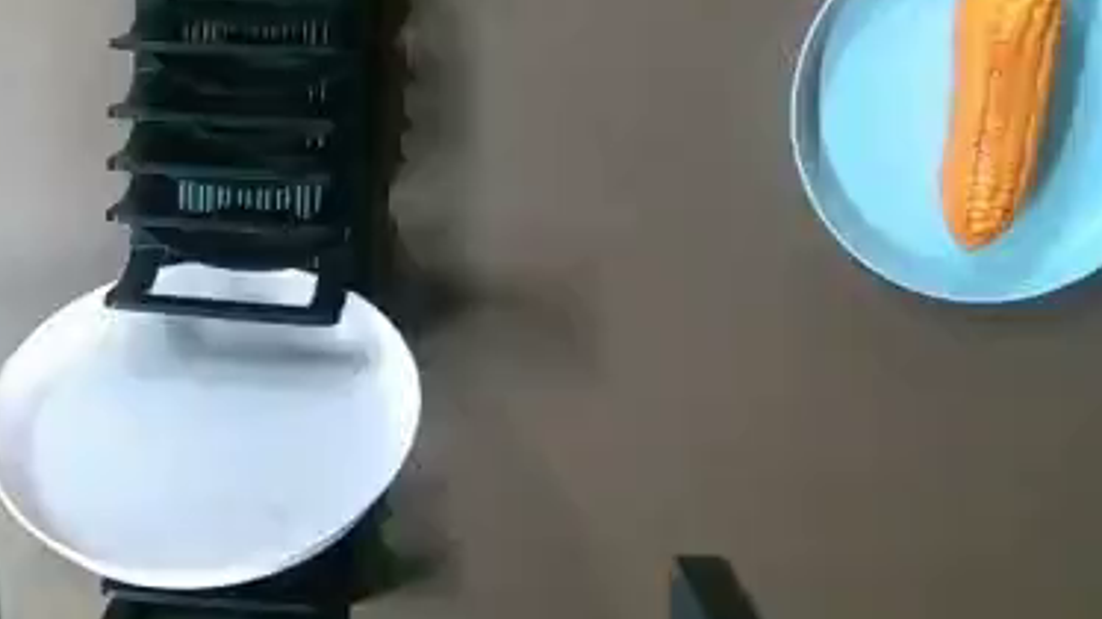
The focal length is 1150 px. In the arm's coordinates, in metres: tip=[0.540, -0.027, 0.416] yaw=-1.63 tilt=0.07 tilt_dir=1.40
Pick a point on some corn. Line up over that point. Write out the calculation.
Corn: at (1000, 95)
Going straight down, the gripper lands at: (446, 186)
Offset right in the image ≈ 0.247 m
Offset up in the image ≈ 0.045 m
Image right, in the arm's axes = (cos(yaw), sin(yaw)) = (cos(-1.63), sin(-1.63)) = (-0.059, -0.998)
Image up, in the arm's axes = (-sin(yaw), cos(yaw)) = (0.998, -0.059)
Move = offset right × image right + offset up × image up = 0.247 × (-0.059, -0.998) + 0.045 × (0.998, -0.059) = (0.030, -0.249) m
New position = tip + move = (0.540, -0.027) + (0.030, -0.249) = (0.570, -0.276) m
Length of the move = √(0.030² + (-0.249)²) = 0.251 m
Lined up to begin with (within 0.02 m)? 0.251 ≥ 0.02, so no
